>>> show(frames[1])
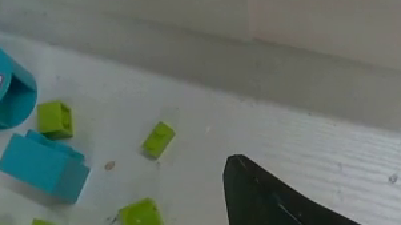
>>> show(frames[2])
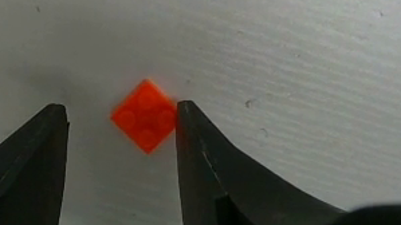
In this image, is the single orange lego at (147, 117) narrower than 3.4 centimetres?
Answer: Yes.
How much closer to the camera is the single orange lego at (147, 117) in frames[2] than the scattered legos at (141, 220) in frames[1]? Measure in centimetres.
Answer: 8.4 centimetres.
